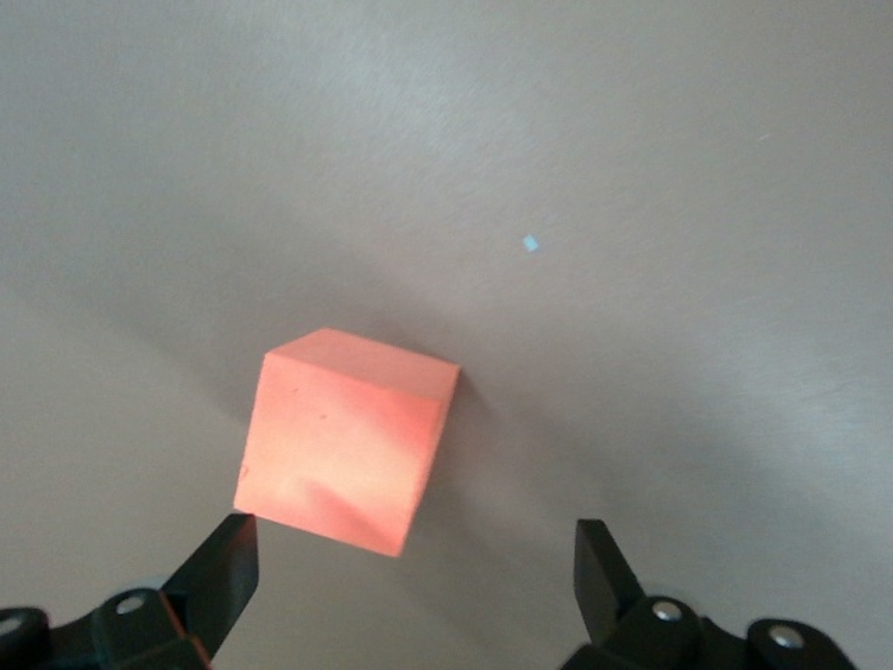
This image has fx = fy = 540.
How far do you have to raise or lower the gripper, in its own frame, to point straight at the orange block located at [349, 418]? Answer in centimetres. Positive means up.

3.4

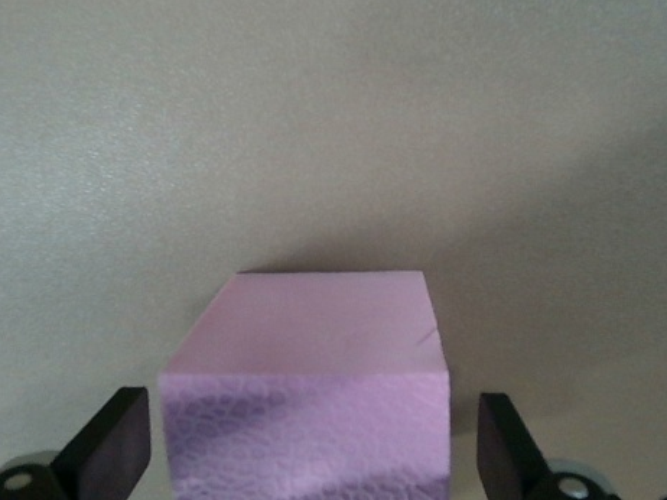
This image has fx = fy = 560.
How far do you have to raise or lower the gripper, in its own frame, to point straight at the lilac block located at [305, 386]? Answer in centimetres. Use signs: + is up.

3.2

